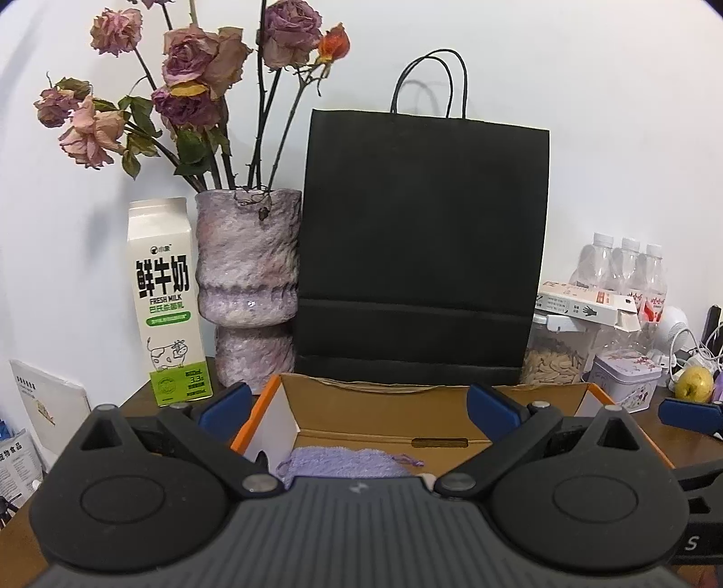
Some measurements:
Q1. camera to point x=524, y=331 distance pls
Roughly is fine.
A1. 13 in

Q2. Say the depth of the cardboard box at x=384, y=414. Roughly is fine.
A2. 12 in

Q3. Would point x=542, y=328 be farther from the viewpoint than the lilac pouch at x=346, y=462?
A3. yes

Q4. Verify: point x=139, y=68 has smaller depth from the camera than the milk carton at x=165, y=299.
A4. no

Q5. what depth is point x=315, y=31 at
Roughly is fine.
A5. 9 in

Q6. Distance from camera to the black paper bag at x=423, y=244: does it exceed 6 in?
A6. yes

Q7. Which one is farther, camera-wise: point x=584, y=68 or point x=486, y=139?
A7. point x=584, y=68

